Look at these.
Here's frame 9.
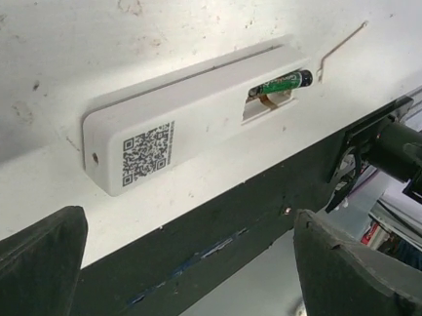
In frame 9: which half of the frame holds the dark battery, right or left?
right
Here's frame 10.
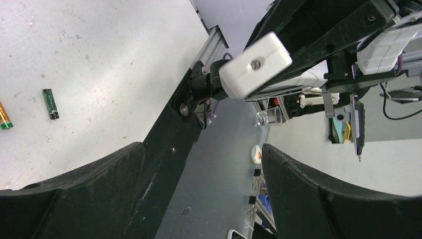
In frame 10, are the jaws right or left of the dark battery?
right
